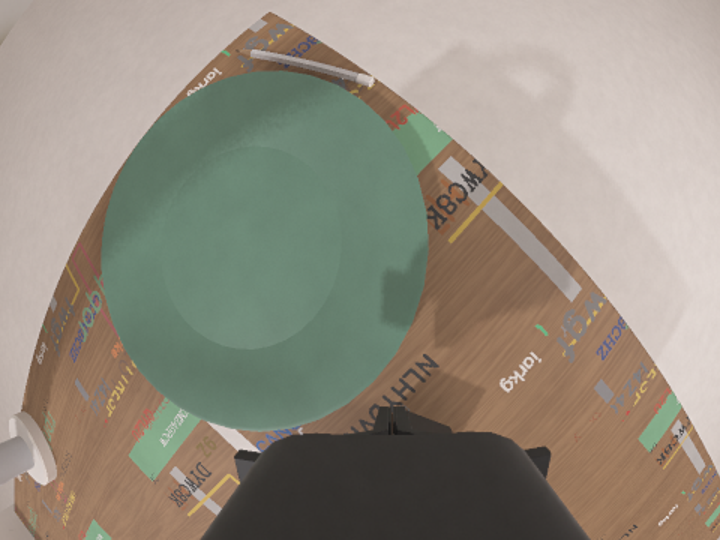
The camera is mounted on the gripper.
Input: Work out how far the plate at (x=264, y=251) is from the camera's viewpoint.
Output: Looks like 7.4 in.
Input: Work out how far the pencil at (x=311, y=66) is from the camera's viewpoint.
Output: Looks like 7.4 in.
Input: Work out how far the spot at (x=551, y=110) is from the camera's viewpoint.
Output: Looks like 33.8 in.
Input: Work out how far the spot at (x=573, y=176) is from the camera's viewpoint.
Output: Looks like 33.4 in.
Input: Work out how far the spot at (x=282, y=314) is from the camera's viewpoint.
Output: Looks like 7.3 in.
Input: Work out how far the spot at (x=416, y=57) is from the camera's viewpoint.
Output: Looks like 35.3 in.
